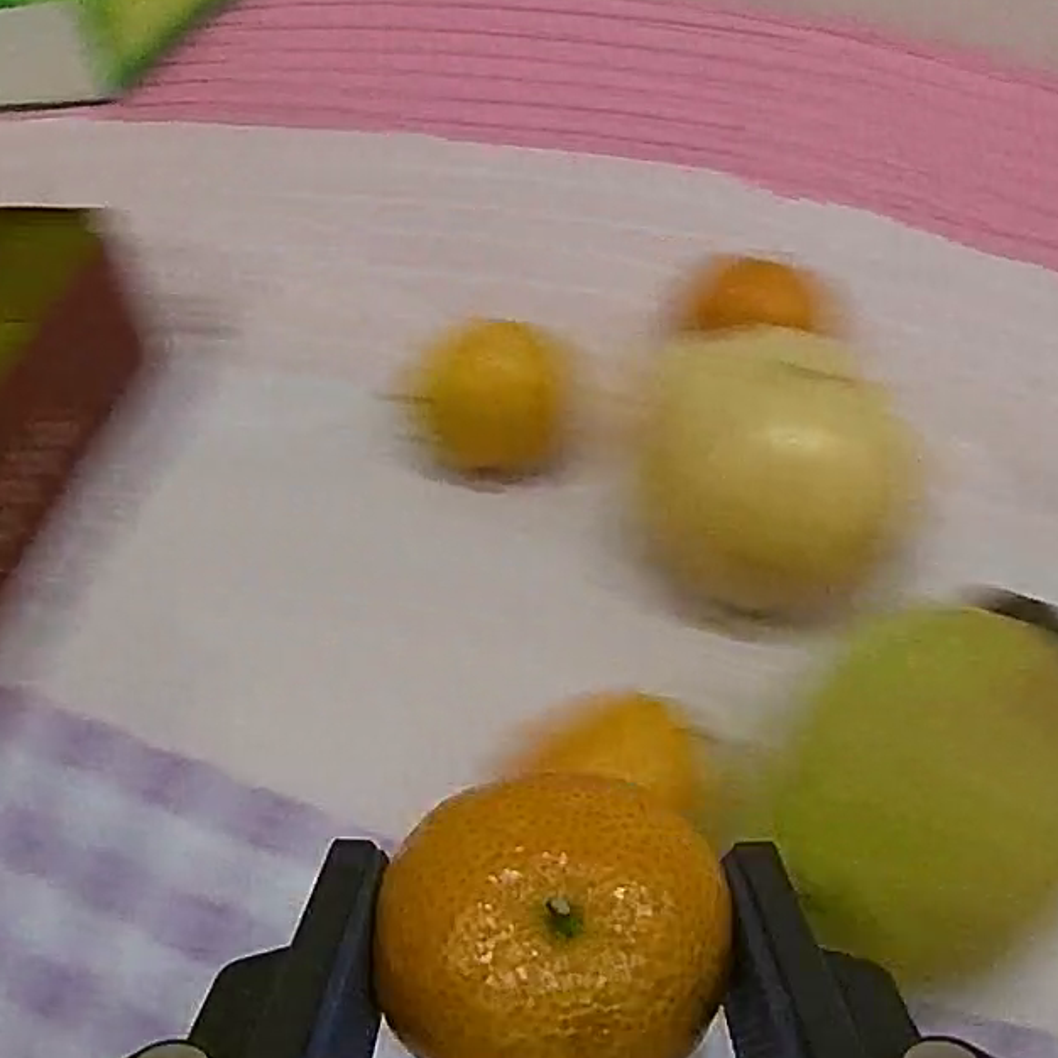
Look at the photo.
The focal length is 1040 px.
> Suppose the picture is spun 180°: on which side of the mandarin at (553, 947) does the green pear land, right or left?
left
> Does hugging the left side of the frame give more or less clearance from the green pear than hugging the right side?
more
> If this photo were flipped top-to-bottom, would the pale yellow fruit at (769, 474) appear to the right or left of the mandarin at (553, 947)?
right
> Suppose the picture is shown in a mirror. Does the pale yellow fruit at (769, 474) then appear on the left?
yes
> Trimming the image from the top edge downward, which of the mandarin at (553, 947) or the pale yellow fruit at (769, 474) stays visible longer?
the mandarin
